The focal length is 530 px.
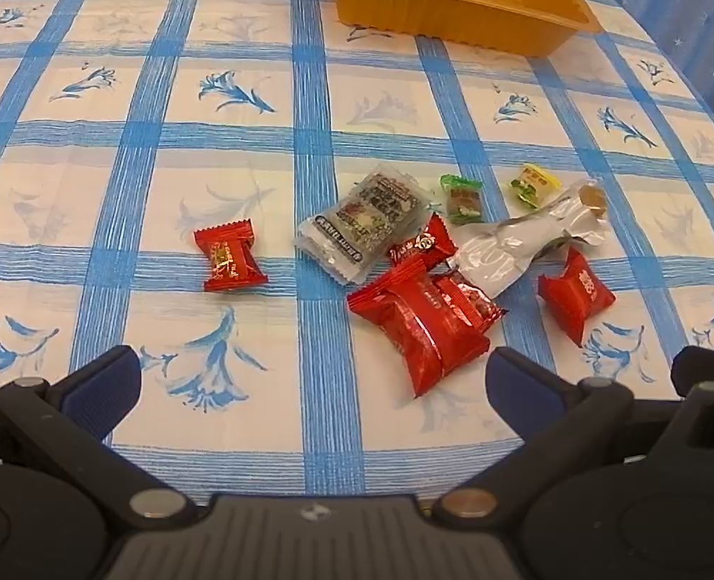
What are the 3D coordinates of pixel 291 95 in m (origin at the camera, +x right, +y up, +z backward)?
(-0.049, 0.146, -0.380)

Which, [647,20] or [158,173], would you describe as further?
[647,20]

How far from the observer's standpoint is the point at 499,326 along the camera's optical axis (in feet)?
0.987

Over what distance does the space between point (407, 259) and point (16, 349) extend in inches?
8.67

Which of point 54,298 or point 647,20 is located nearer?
point 54,298

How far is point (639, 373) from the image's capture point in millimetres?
297

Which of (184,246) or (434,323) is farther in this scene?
(184,246)

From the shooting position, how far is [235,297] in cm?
28.3

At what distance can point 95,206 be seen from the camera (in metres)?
0.296

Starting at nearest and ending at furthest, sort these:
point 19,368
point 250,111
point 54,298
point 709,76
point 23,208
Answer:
1. point 19,368
2. point 54,298
3. point 23,208
4. point 250,111
5. point 709,76

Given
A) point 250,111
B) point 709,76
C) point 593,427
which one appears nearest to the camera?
point 593,427

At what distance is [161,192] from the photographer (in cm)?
31.1

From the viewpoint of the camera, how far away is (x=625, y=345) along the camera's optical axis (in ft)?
1.007

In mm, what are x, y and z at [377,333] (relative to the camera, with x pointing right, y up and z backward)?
(11, -24, -285)

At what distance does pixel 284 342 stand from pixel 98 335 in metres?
0.098

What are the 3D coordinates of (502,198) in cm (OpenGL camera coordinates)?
(10.2, 6.2, -35.8)

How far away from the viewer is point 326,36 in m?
0.432

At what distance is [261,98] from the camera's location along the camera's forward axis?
373 millimetres

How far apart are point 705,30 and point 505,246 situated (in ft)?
3.362

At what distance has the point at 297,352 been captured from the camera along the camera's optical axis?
10.71 inches

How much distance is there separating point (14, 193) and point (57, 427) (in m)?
0.286

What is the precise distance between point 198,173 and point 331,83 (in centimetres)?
14.1

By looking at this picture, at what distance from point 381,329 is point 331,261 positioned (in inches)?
1.80
